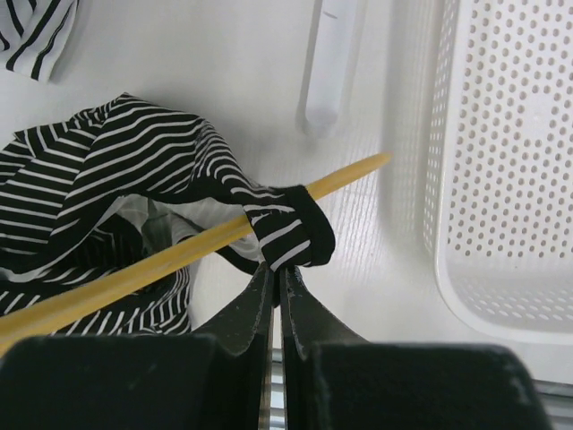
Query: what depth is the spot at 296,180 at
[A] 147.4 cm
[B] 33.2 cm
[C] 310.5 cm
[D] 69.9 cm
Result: B
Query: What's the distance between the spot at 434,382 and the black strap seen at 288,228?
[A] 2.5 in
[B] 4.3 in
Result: B
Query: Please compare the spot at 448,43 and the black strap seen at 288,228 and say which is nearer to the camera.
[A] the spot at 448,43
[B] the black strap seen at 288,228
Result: B
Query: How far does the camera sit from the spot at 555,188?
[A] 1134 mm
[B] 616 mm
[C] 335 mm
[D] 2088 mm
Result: C
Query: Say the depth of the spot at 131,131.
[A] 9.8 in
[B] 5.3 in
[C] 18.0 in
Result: A
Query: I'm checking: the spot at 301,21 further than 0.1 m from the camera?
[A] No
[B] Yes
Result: B
